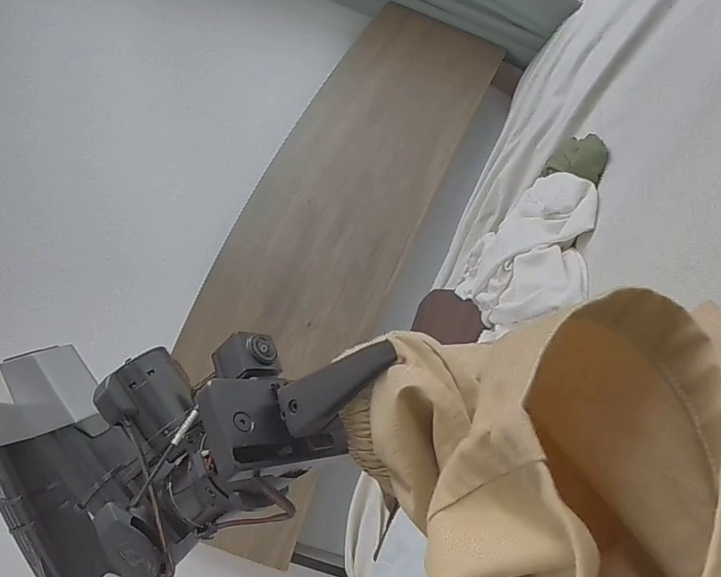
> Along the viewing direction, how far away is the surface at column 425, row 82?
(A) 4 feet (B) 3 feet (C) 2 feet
A
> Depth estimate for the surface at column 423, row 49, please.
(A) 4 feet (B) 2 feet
A
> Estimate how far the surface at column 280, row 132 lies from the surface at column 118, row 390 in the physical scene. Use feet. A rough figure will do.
4 feet
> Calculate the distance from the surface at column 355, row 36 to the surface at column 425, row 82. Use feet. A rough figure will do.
1 foot
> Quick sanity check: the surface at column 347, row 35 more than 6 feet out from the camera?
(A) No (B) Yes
A
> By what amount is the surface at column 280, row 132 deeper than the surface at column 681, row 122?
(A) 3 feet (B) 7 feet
A
